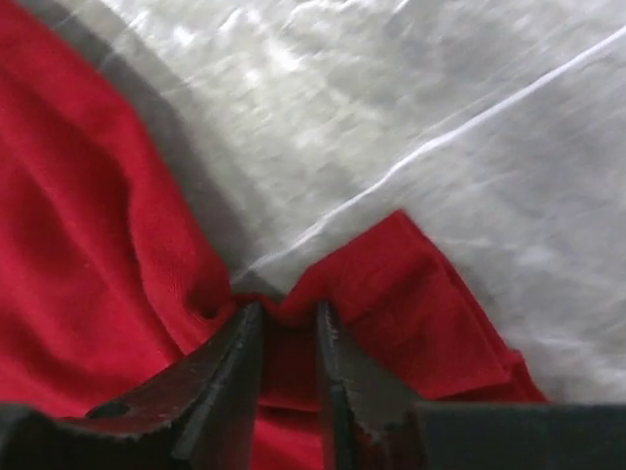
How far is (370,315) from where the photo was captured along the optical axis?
0.478 ft

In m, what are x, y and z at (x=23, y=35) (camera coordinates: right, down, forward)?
(-0.064, -0.044, 0.115)

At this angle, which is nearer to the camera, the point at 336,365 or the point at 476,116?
the point at 336,365

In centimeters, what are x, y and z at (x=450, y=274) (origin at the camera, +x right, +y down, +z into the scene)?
(3.6, 1.0, 13.8)

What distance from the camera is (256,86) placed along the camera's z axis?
12.1cm

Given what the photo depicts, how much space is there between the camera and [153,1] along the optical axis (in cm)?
11.3

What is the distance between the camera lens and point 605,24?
11.0cm

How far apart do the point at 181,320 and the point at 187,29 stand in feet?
0.24

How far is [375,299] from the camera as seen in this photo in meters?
0.14

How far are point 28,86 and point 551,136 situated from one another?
122mm

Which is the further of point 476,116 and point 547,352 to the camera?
point 547,352

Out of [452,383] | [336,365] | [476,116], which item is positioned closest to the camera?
[336,365]

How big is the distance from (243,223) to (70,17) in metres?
0.06

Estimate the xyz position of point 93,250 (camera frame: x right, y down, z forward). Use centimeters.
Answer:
(-5.9, 0.4, 13.9)

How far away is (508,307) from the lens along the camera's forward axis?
0.15m

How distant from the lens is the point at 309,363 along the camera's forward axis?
15.3 centimetres

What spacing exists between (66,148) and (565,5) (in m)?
0.12

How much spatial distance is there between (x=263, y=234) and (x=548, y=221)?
0.07 metres

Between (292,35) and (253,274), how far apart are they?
0.210 ft

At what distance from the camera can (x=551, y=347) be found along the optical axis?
152 mm

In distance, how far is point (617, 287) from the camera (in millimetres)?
141

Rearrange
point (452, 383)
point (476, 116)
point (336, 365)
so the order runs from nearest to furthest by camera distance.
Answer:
1. point (336, 365)
2. point (476, 116)
3. point (452, 383)
